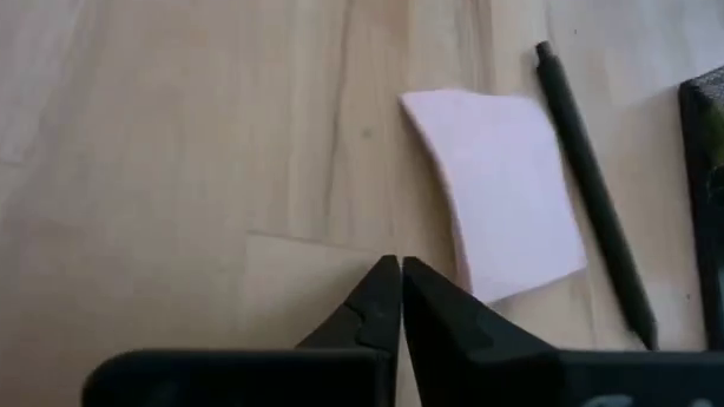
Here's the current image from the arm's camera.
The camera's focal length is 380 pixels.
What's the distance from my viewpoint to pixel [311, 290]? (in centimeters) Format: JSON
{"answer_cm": 10.0}
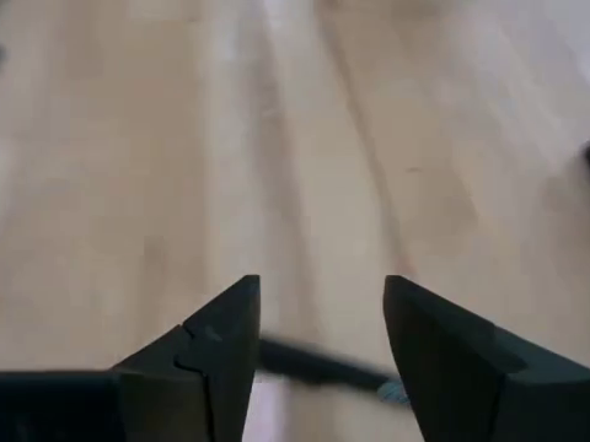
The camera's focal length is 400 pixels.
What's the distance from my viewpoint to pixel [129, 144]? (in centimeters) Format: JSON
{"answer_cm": 20.5}
